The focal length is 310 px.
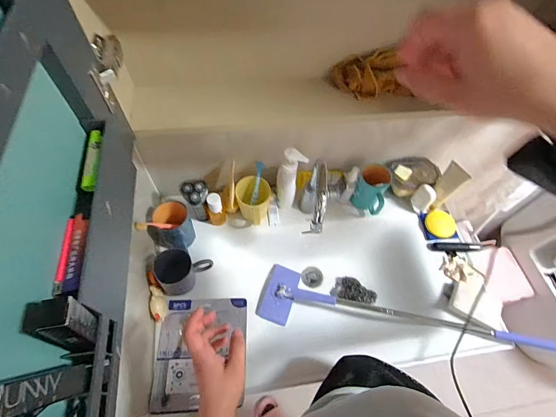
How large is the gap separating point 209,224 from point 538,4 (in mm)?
805

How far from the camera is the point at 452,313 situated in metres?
0.729

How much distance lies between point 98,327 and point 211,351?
17.8 centimetres

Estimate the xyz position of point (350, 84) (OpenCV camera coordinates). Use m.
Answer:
(0.132, -0.223, 0.562)

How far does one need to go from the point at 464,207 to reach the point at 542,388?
97.4 centimetres

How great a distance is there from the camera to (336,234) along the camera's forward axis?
93.2cm

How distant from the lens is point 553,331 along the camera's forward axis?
1.211 m

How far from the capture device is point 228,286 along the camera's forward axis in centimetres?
86.7

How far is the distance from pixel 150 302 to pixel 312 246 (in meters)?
0.469

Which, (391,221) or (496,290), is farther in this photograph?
(496,290)

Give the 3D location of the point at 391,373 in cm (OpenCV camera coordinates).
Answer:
(19.8, 28.9, 54.2)

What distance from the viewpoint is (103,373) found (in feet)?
0.918

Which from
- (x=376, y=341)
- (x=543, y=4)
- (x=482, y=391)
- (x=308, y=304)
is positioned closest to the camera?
(x=543, y=4)

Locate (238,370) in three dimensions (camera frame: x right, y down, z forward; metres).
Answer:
(-0.052, 0.215, 0.414)

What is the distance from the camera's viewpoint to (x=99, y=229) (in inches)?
11.96

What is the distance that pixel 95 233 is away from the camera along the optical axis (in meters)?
0.295

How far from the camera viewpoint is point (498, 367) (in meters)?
1.574

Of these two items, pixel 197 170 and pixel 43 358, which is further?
pixel 197 170

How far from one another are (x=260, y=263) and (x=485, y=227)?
0.968 meters

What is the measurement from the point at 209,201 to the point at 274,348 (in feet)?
1.321

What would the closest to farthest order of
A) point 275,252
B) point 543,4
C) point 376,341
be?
point 543,4 → point 376,341 → point 275,252

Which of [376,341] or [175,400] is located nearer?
[175,400]

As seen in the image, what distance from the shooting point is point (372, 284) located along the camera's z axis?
87.8 centimetres
